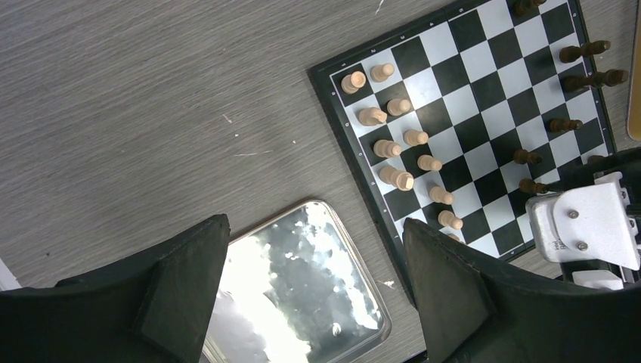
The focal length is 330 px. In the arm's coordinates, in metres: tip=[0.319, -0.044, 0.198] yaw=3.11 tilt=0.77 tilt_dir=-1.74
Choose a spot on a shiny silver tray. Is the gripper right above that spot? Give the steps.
Shiny silver tray: at (301, 311)
Spot straight below the gripper: (291, 180)
Offset right in the image ~ 0.009 m
Offset up in the image ~ -0.143 m
Image right, in the arm's axes = (cos(yaw), sin(yaw)) = (cos(3.11), sin(3.11)) = (-1.000, 0.032)
Image up, in the arm's axes = (-sin(yaw), cos(yaw)) = (-0.032, -1.000)
Move = offset right * image right + offset up * image up = 0.009 * (-1.000, 0.032) + (-0.143) * (-0.032, -1.000) = (-0.004, 0.143) m
Goal = tip + move = (0.319, -0.044) + (-0.004, 0.143) = (0.315, 0.099) m
Distance to move = sqrt((-0.004)**2 + 0.143**2) = 0.143 m
Lined up (within 0.02 m)? 0.143 >= 0.02, so no
